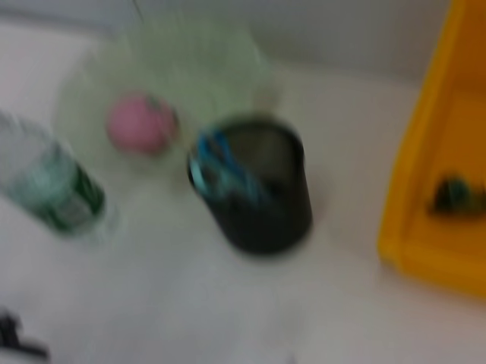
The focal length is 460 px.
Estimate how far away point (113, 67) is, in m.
0.502
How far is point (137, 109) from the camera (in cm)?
42.4
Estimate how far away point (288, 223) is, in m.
0.338
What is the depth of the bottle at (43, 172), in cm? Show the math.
Real span: about 5.3 cm
Edges: (19, 205), (62, 147)
Span in pixels = sqrt((62 - 19)^2 + (205 - 147)^2) = 72 px
Depth = focal length * real span / span in pixels = 460 * 5.3 / 72 = 33.9 cm
